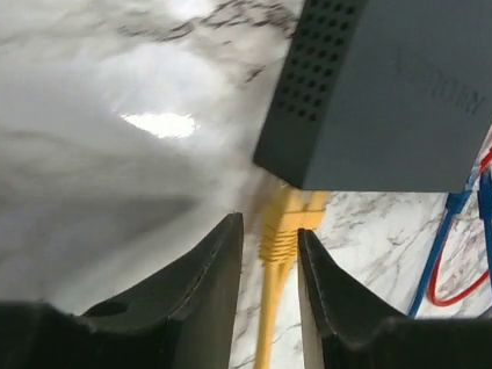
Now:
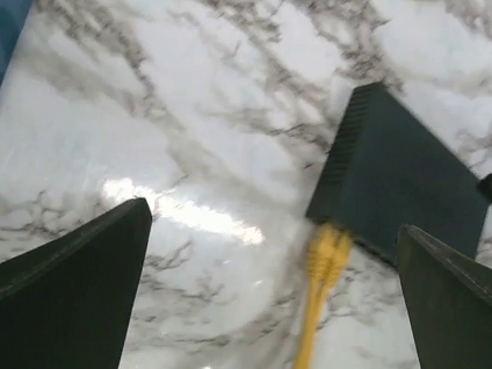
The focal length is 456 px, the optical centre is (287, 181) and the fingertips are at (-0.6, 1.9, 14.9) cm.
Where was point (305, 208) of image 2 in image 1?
[251, 150]
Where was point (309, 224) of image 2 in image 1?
[258, 171]
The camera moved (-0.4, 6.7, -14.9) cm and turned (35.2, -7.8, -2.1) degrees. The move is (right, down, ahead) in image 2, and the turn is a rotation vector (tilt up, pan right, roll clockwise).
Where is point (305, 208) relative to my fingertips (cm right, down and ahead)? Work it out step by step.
In image 1: (251, 150)
Lens distortion: small
With the camera's turn undone = (251, 150) rotated by (-35.2, 7.8, 2.1) degrees = (310, 458)
Shift in y = 458 - 208 = 250 px
Pixels from centre = 458 - 181 = 277 px
Depth = (focal length * move down - pixels from centre * move ahead) / shift = (456 * 6.7 - 277 * (-14.9)) / 250 = (3055.2 - (-4127.3)) / 250 = 7182.5 / 250 = 28.7 cm
Right of the camera = (x - centre x) * depth / focal length = (305 - 287) * 28.7 / 456 = 1.1 cm
Down from the camera = (y - centre y) * depth / focal length = (208 - 181) * 28.7 / 456 = 1.7 cm
From the fingertips = (right, down, depth) - fingertips = (1.1, 1.7, 28.7) - (-0.6, 1.9, 14.9) = (1.7, -0.2, 13.8) cm
Would closing now pinch that exact spot? no
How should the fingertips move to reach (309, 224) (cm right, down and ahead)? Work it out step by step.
In image 1: (258, 171)
Lens distortion: small
With the camera's turn undone = (258, 171) rotated by (-35.2, 7.8, 2.1) degrees = (317, 488)
Shift in y = 488 - 224 = 264 px
Pixels from centre = 488 - 181 = 307 px
Depth = (focal length * move down - pixels from centre * move ahead) / shift = (456 * 6.7 - 307 * (-14.9)) / 264 = (3055.2 - (-4574.3)) / 264 = 7629.5 / 264 = 28.9 cm
Right of the camera = (x - centre x) * depth / focal length = (309 - 287) * 28.9 / 456 = 1.4 cm
Down from the camera = (y - centre y) * depth / focal length = (224 - 181) * 28.9 / 456 = 2.7 cm
From the fingertips = (right, down, depth) - fingertips = (1.4, 2.7, 28.9) - (-0.6, 1.9, 14.9) = (2.0, 0.8, 14.0) cm
Would closing now pinch that exact spot? no
